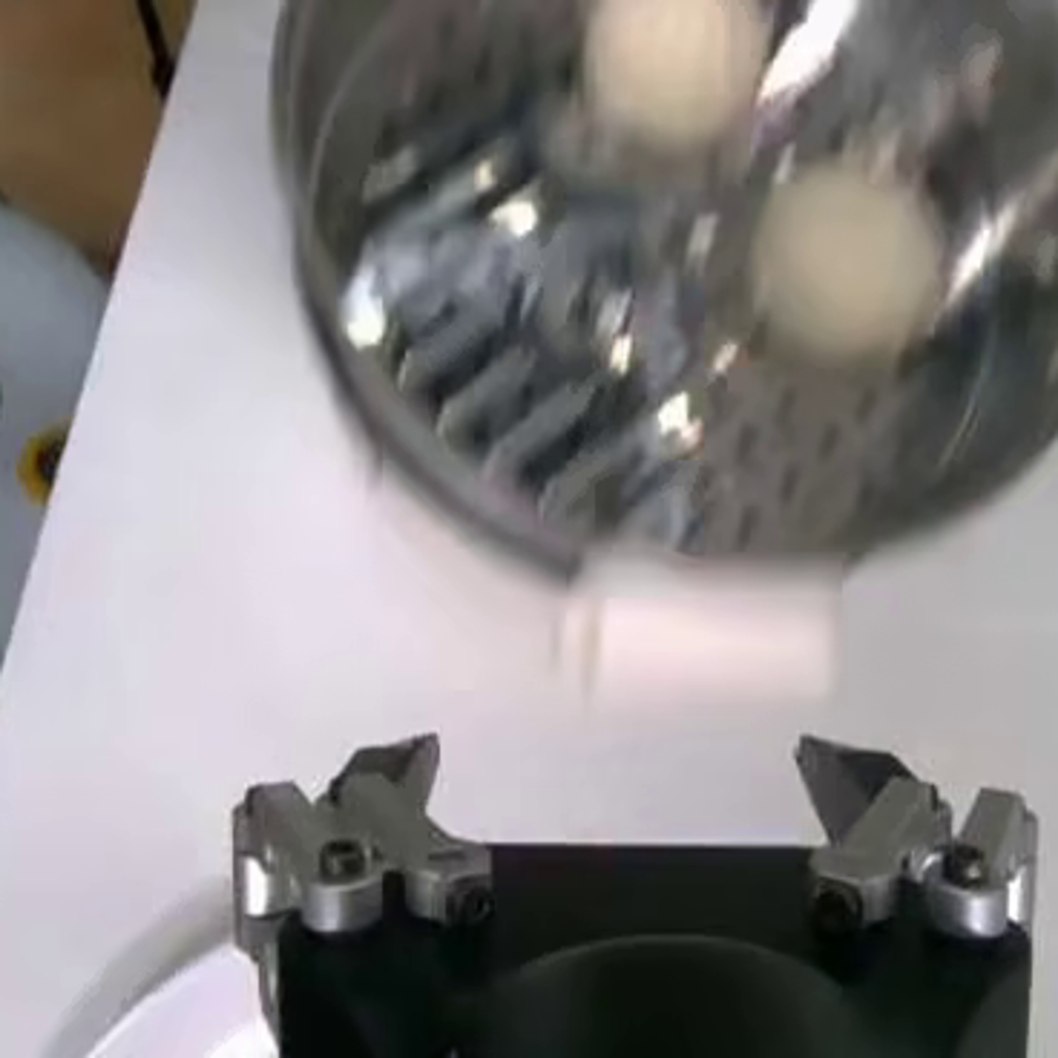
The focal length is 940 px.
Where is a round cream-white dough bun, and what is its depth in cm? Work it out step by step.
Position in the image: (677, 53)
Opposite edges: (585, 76), (760, 76)
Apparent span = 760 - 585 = 175 px
Real span: about 6.8 cm
Depth = focal length * real span / apparent span = 940 * 6.8 / 175 = 36.5 cm
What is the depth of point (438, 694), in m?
0.469
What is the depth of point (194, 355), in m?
0.483
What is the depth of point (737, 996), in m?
0.128
